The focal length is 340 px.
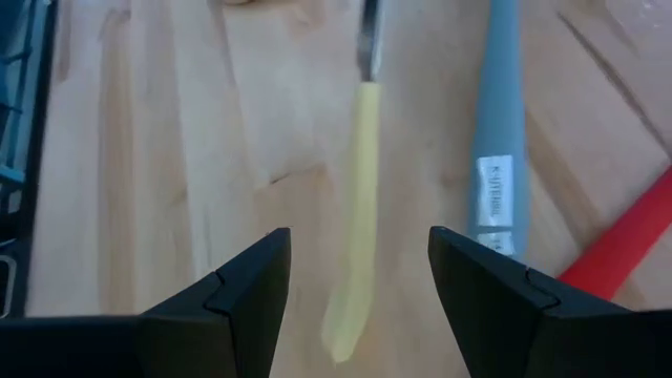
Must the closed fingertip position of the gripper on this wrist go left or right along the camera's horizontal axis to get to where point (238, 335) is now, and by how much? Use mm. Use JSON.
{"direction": "left", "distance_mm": 27}

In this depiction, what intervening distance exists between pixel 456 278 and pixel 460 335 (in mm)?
15

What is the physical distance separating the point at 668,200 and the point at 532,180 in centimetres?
4.3

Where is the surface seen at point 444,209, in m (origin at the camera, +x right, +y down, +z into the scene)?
(0.049, 0.010, 0.152)

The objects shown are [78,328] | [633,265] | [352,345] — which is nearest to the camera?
[78,328]

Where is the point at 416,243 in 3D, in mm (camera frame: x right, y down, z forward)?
(37, 25, 152)

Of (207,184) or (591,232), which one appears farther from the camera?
(207,184)

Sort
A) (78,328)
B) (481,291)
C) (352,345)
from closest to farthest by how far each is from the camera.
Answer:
(78,328) → (481,291) → (352,345)

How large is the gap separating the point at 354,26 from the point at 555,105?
0.386ft

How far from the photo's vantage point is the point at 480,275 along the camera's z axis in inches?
3.04

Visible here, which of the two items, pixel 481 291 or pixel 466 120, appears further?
pixel 466 120

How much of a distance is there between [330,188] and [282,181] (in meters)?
0.029

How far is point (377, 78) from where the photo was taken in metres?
0.186

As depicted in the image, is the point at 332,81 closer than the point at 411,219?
No

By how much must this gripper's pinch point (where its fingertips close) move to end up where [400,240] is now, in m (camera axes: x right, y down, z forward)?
(0.020, 0.006, 0.045)

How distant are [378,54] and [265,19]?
9.3 centimetres

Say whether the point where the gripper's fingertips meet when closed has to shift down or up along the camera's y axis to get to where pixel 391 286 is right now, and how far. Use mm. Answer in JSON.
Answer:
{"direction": "down", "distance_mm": 25}

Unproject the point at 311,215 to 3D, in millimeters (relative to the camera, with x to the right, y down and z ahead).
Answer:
(-11, 15, 174)

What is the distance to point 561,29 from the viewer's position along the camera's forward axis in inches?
6.23

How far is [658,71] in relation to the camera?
13.8 cm

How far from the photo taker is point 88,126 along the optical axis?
0.270 meters

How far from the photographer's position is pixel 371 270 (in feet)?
0.509

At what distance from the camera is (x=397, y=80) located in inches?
7.14

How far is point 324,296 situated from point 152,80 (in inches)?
8.37

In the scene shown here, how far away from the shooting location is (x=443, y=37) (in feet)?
0.589

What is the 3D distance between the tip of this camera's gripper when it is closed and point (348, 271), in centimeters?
5.4

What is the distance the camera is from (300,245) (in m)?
0.171
